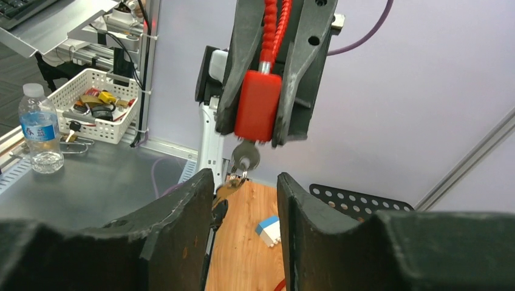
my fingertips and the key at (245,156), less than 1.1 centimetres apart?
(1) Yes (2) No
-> 2
